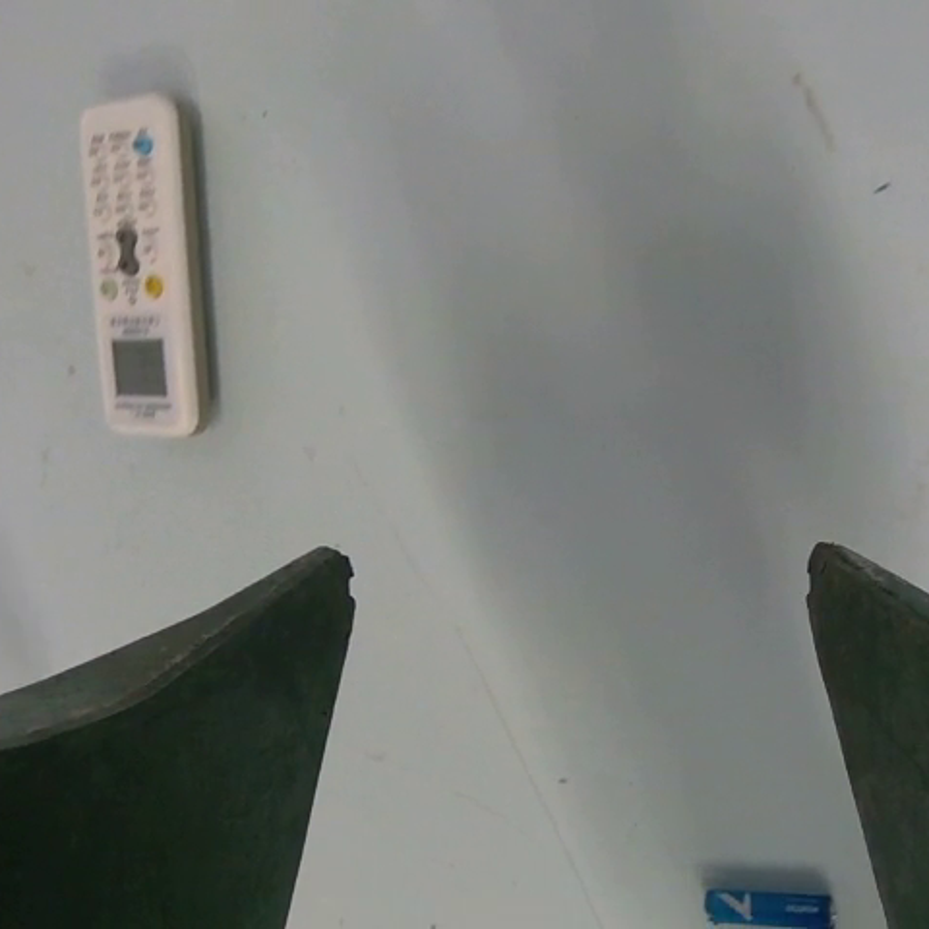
1. Please, the length of the remote seen at (138, 169)?
1) 0.058 m
2) 0.027 m
3) 0.128 m
3
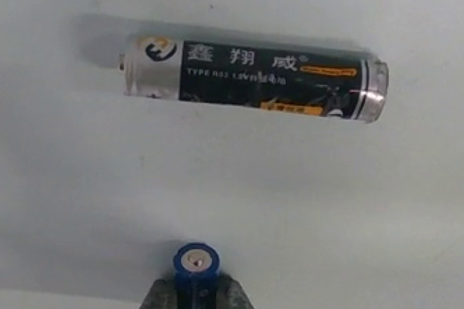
2. Please, the length of the dark battery?
1) 0.012 m
2) 0.079 m
3) 0.042 m
4) 0.023 m
3
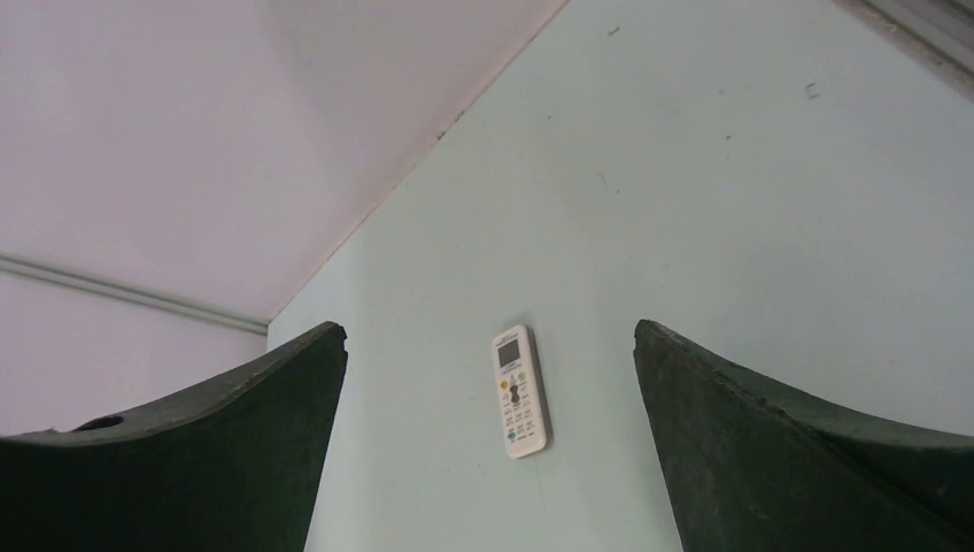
3. Please, the length of the remote control?
1) 0.131 m
2) 0.272 m
1
